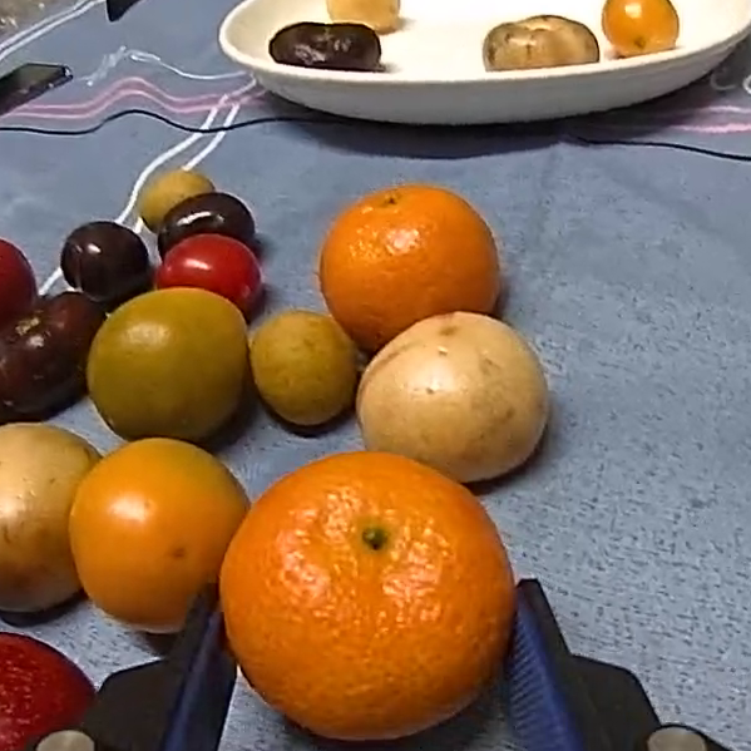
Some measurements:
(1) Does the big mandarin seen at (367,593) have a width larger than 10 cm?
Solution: No
